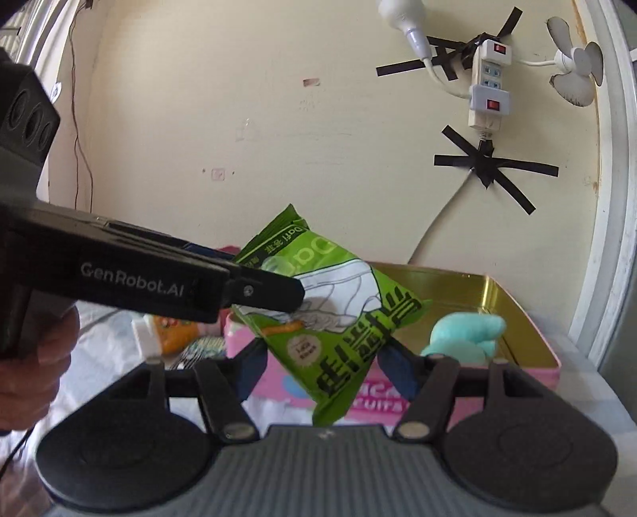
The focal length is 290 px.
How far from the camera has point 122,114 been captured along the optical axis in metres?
0.585

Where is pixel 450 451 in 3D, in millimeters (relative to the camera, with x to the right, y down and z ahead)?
(24, 34, 46)

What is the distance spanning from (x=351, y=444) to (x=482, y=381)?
49 millimetres

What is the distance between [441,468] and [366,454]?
0.015m

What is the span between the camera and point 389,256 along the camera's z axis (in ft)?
1.688

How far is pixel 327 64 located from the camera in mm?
440

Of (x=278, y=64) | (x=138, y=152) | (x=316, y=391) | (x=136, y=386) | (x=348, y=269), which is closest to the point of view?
(x=136, y=386)

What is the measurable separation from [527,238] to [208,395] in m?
0.538

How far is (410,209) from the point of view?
481 mm

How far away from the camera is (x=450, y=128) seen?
0.421 metres

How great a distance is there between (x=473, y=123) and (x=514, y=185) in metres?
0.128

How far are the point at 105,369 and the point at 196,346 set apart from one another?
122 millimetres

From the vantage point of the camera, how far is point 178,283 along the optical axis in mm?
78

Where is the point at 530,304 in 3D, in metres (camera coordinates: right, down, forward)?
(0.386, 0.059, 0.461)

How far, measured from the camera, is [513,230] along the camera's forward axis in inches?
17.21

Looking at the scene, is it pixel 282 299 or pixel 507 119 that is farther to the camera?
pixel 507 119

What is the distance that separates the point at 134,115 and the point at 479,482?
34.70 inches

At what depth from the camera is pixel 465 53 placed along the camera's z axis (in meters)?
0.349

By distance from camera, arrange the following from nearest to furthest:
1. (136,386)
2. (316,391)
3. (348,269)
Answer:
(136,386)
(316,391)
(348,269)

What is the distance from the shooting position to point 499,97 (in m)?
0.327

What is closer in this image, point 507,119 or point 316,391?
point 316,391

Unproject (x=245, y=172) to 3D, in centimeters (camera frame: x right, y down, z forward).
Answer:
(-15.9, -19.9, 54.4)

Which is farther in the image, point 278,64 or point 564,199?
point 278,64
